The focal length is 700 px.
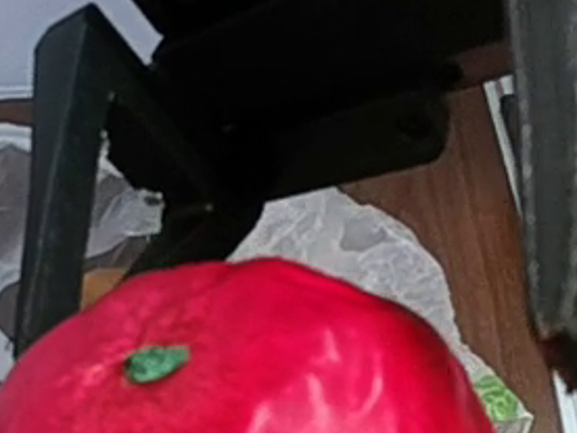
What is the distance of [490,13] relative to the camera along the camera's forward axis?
0.128 m

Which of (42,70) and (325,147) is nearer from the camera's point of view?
(42,70)

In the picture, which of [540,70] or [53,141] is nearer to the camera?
[540,70]

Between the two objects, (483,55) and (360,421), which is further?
(483,55)

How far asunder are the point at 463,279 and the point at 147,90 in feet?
1.317

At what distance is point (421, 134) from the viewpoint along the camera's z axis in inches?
5.85

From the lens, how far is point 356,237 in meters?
0.381

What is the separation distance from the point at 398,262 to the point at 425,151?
22.6 centimetres

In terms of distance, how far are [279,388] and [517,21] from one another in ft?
0.157

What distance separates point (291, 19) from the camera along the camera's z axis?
139mm

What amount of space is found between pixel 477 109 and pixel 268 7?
0.552 meters

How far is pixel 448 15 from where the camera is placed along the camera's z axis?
13.1 cm

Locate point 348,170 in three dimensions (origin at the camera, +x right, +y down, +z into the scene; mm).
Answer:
(14, -11, 162)

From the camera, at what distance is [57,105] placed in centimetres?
13.0

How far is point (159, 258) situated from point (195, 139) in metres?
0.029

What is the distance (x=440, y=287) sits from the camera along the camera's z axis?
36.5 centimetres

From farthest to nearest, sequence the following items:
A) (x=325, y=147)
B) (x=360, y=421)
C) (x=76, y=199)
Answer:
(x=325, y=147) → (x=76, y=199) → (x=360, y=421)

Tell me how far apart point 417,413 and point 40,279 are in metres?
0.070

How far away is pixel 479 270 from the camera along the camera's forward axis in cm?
51.3

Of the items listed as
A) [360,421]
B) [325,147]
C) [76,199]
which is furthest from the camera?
[325,147]

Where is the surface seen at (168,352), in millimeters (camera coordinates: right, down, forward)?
(-13, 15, 73)

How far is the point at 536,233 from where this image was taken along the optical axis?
6.7 cm

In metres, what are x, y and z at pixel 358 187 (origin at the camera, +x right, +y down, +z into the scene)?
(0.059, -0.024, 0.593)
